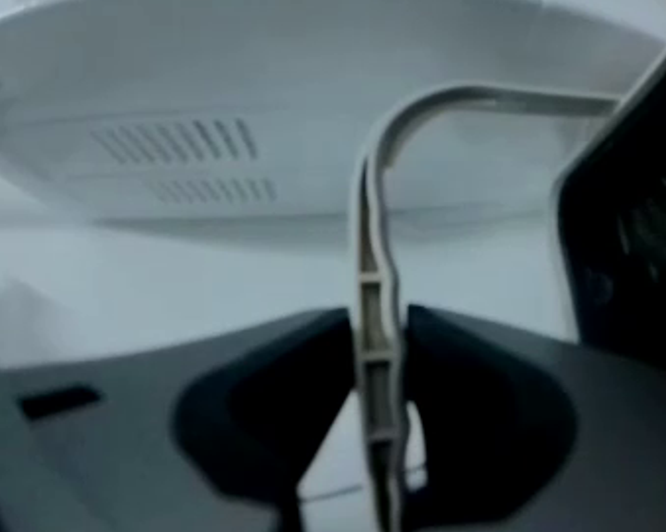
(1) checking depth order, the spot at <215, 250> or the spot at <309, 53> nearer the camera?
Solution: The spot at <309, 53>
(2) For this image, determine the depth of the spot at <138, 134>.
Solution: 0.165 metres
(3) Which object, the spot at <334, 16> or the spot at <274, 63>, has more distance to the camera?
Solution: The spot at <274, 63>
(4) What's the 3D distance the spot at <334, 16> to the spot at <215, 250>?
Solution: 0.293 metres
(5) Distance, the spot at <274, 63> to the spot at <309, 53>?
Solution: 0.018 metres
